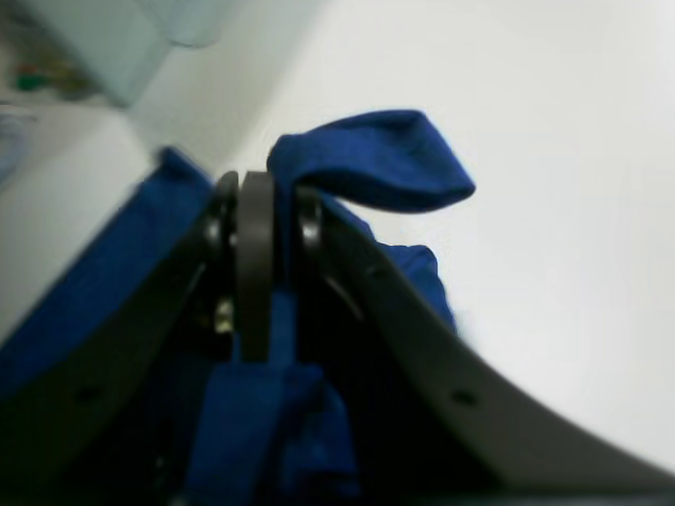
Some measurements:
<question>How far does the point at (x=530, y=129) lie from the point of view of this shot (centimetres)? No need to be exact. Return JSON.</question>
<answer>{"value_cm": 35}</answer>
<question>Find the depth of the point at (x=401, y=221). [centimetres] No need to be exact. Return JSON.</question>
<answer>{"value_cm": 34}</answer>
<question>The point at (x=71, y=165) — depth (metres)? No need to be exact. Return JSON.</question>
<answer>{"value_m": 0.44}</answer>
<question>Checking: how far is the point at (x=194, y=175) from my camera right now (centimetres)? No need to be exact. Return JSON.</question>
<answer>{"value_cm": 39}</answer>
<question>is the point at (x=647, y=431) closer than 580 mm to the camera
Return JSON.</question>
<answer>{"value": true}</answer>
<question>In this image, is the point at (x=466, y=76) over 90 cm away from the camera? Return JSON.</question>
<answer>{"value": false}</answer>
